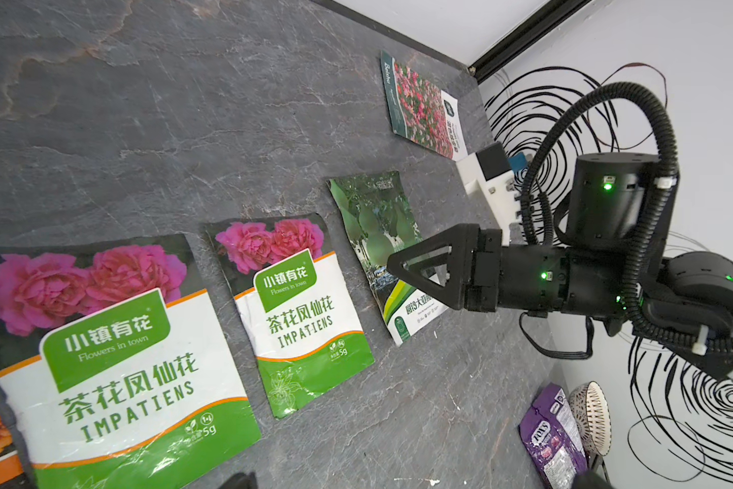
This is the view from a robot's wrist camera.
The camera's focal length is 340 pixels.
If I crop the image to keep only what lies left of the gripper, will the red-pink flower-field packet located at x=101, y=347 still be in the crop?
yes

Quick one, camera's view: which side of the red-pink flower-field packet located at x=101, y=347 is closer to the gripper, left or right?
right

If the camera's near clipping plane were pushed steadily outward, which of the green-white packet located at x=277, y=258 or the red-pink flower-field packet located at x=101, y=347 would get clipped first?
the red-pink flower-field packet

